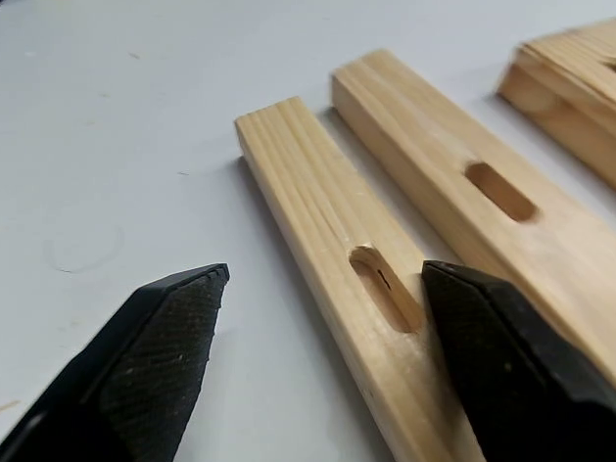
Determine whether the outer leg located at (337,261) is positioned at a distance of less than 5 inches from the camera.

Yes

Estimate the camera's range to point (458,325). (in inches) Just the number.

2.7

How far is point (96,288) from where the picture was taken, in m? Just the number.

0.119

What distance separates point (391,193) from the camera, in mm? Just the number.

130

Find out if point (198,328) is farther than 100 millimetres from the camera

No

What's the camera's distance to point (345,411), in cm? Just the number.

8.4

